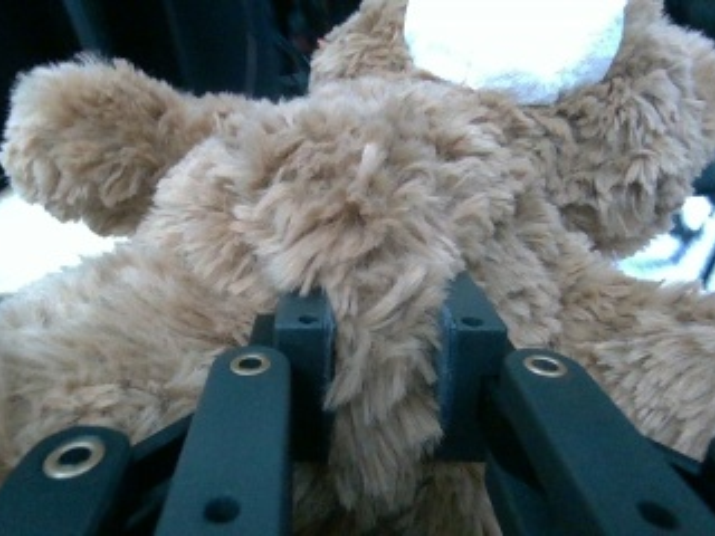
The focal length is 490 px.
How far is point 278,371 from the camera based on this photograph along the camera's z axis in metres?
0.071

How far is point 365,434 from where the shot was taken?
0.083 meters

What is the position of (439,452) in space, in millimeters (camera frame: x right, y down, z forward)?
(14, 32, 84)

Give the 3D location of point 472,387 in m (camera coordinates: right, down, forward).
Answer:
(0.019, 0.020, 0.081)

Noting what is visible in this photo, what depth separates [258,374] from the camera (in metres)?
0.070

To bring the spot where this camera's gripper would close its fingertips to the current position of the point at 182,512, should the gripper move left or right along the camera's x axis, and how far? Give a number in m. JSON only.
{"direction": "left", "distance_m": 0.018}

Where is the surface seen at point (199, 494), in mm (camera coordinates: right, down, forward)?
(-16, 24, 49)

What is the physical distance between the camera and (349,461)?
0.083m

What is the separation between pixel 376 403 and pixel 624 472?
3.8cm

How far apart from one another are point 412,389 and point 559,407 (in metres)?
0.026

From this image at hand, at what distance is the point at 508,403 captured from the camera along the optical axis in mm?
72

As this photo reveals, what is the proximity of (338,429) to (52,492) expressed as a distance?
0.145 ft

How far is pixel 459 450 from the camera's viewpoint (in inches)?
3.32

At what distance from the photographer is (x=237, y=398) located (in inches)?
2.55

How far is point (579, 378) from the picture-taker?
71 millimetres

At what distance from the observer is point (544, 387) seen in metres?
0.069

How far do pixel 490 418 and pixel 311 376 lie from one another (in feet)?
0.096

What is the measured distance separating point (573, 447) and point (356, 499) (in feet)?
0.130

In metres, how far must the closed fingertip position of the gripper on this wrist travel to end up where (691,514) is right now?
0.073

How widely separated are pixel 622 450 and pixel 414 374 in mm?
34
